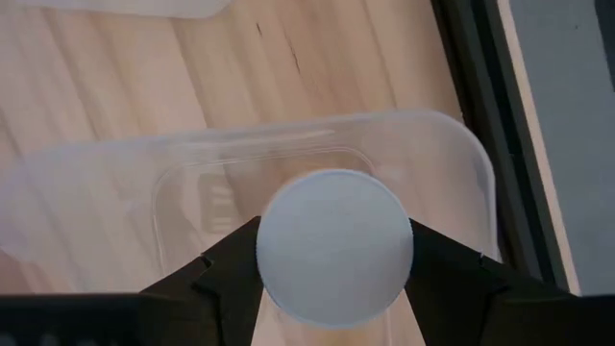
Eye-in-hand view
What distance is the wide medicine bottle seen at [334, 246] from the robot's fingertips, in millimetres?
21 millimetres
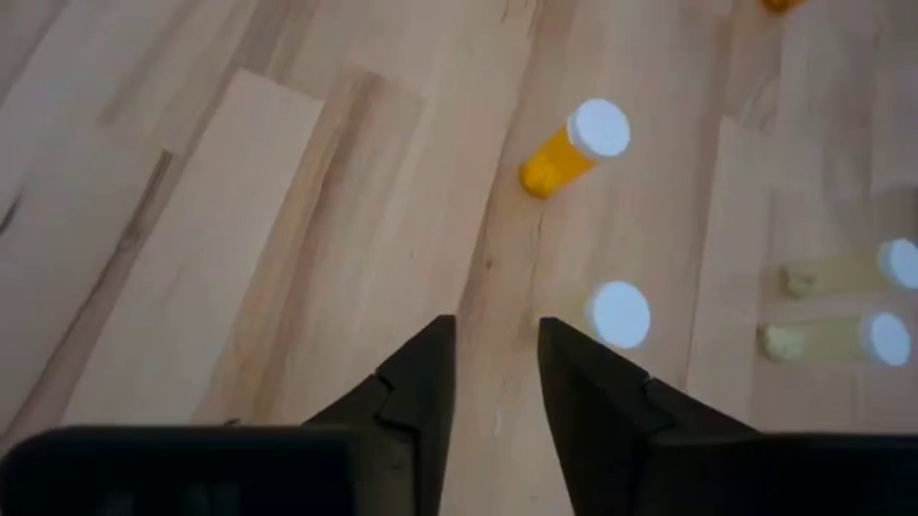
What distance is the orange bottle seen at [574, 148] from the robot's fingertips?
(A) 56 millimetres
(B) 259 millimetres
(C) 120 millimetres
(C) 120 millimetres
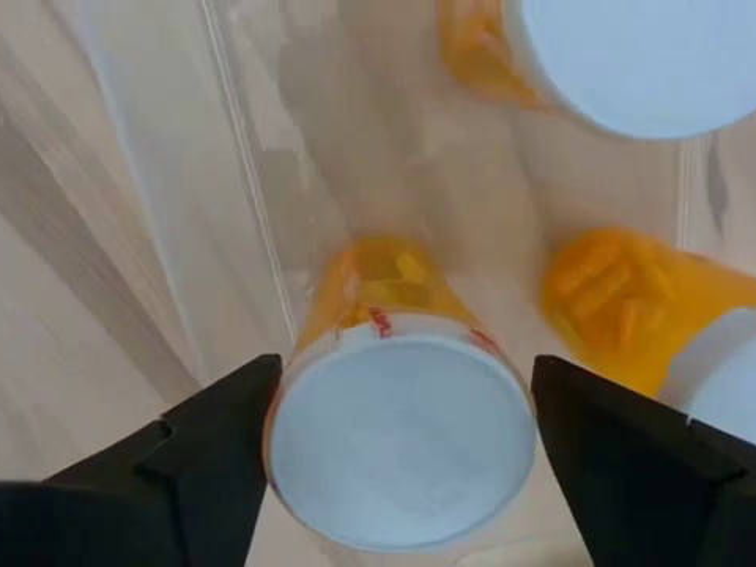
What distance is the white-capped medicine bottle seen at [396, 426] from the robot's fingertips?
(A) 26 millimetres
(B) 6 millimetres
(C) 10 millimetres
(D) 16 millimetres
(A) 26 millimetres
